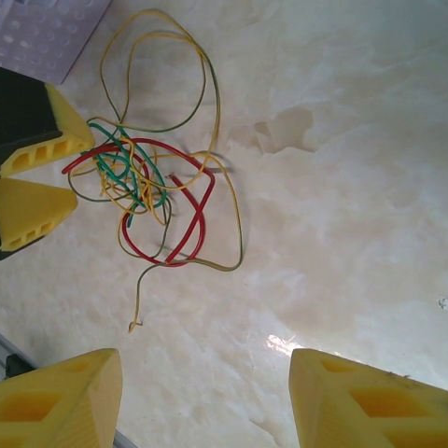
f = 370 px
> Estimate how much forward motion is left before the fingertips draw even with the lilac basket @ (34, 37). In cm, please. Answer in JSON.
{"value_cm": 28.7}
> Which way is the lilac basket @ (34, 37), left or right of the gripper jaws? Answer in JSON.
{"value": "left"}
